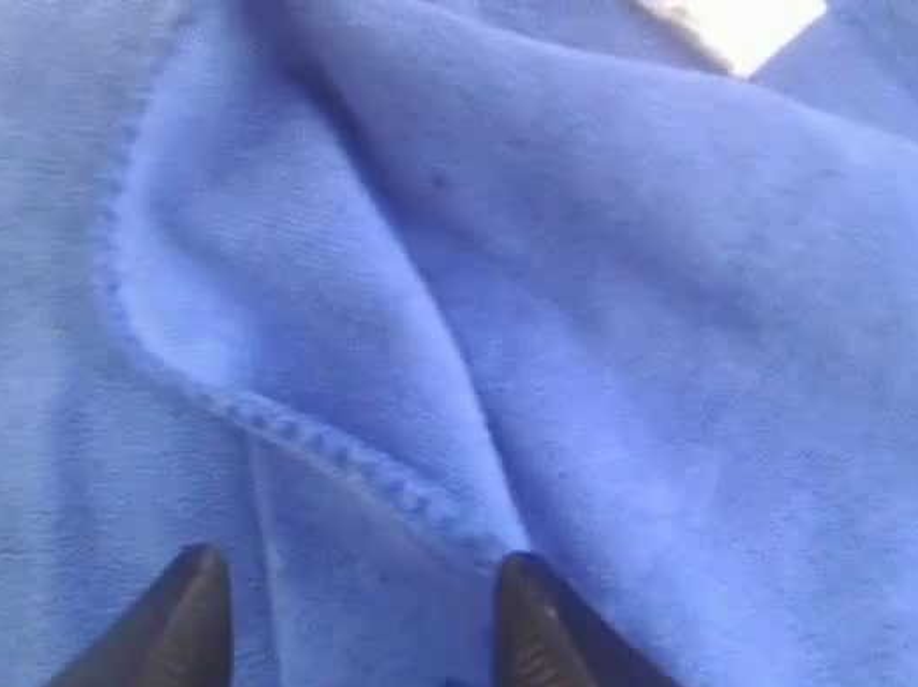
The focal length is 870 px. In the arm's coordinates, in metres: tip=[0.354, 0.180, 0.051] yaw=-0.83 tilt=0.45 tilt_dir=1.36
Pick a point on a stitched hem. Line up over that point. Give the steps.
Stitched hem: pixel (326, 448)
Where the gripper would land: (396, 576)
Gap right in the picture ≈ -0.011 m
Gap up in the picture ≈ 0.021 m
Picture right, in the arm's axes = (cos(yaw), sin(yaw)) = (cos(-0.83), sin(-0.83)) = (0.675, -0.738)
Picture up, in the arm's axes = (-sin(yaw), cos(yaw)) = (0.738, 0.675)
Move = gap right × picture right + gap up × picture up = -0.011 × (0.675, -0.738) + 0.021 × (0.738, 0.675) = (0.008, 0.022) m
New position = tip + move = (0.354, 0.180) + (0.008, 0.022) = (0.362, 0.202) m
Distance to move = √(0.008² + 0.022²) = 0.023 m
Lined up already (within 0.02 m)? 0.023 ≥ 0.02, so no
